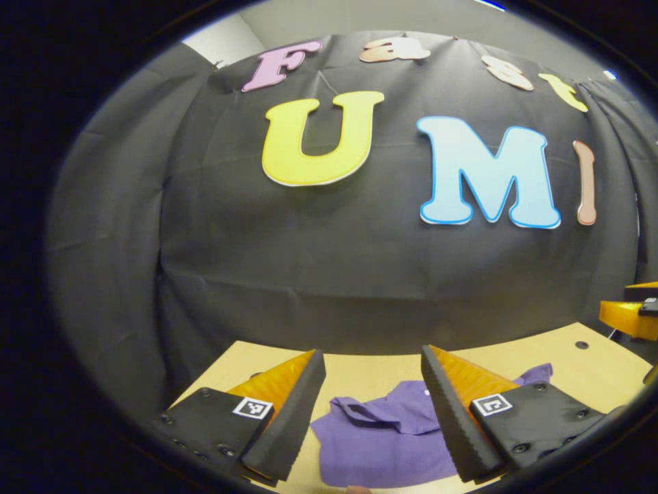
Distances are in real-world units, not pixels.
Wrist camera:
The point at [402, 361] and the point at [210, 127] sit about 1161 mm from each other.
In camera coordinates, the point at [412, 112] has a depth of 486 mm.
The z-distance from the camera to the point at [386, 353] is 543 mm.
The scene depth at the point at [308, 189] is 564 mm.
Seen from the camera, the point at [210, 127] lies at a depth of 681 mm.
